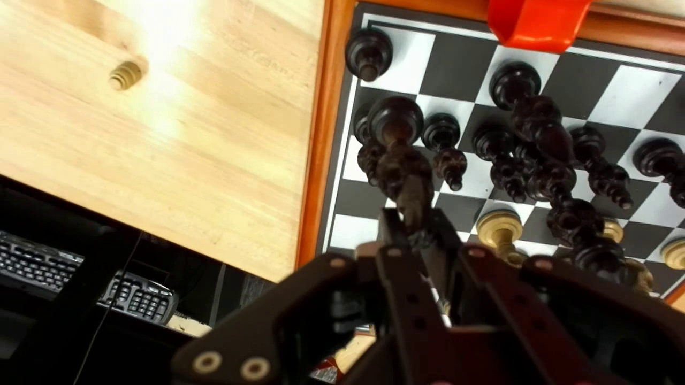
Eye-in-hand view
the spot at pixel (592, 51) vs the spot at pixel (176, 292), which is further away -> Looks like the spot at pixel (176, 292).
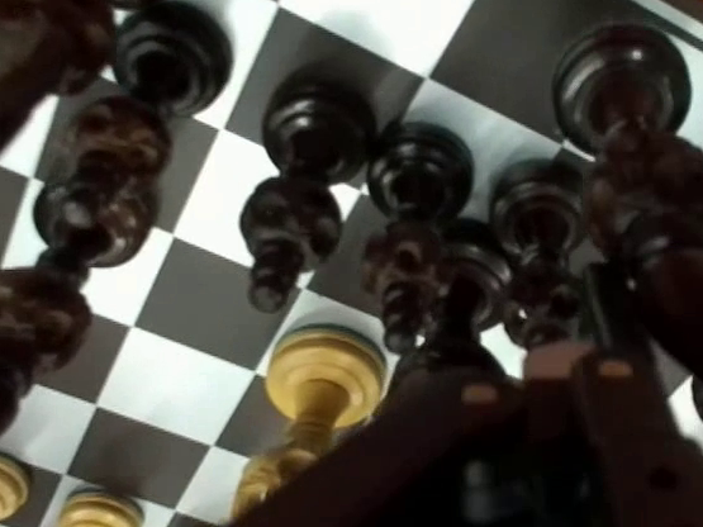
the spot at pixel (58, 308) vs the spot at pixel (632, 41), which is further away -> Looks like the spot at pixel (58, 308).
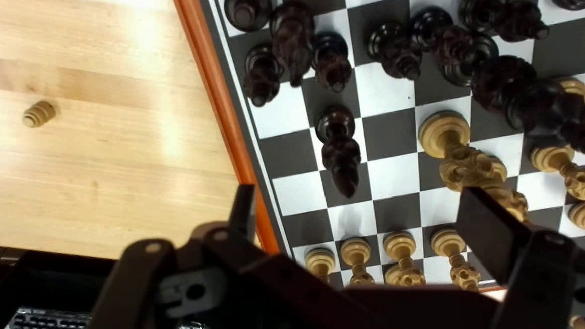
the spot at pixel (491, 193) vs the spot at pixel (421, 202), which is further away -> Looks like the spot at pixel (421, 202).
